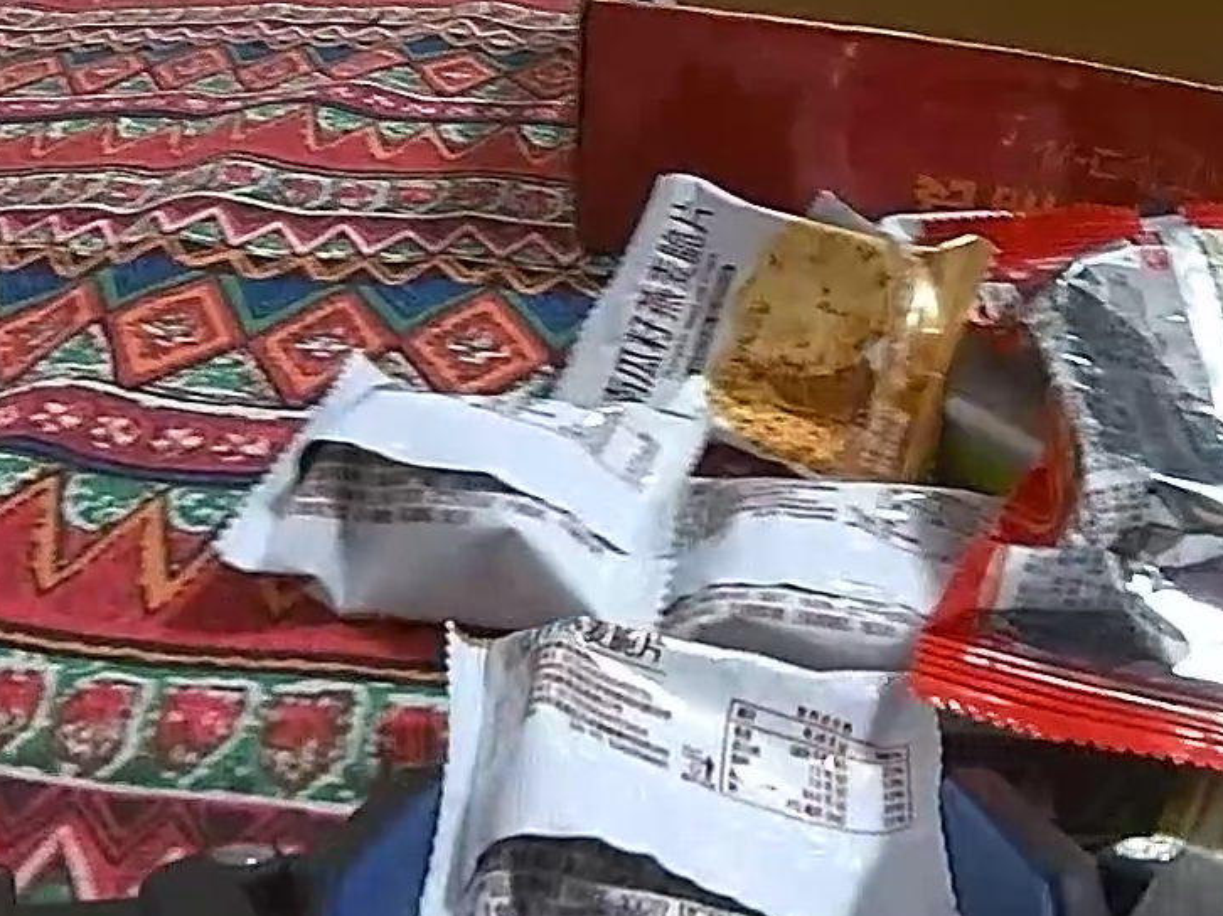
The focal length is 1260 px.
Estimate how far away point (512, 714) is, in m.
0.156
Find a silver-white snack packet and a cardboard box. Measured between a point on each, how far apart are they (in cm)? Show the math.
Silver-white snack packet: at (497, 514), depth ≈ 19.8 cm
Cardboard box: at (787, 51), depth ≈ 29.5 cm
Offset across the image ≈ 12.3 cm
Depth offset = 29.5 − 19.8 = 9.7 cm
Distance = √(offset across the image² + depth offset²) = √(12.3² + 9.7²) = 15.7 cm
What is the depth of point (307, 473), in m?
0.209
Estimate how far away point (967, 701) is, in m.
0.169
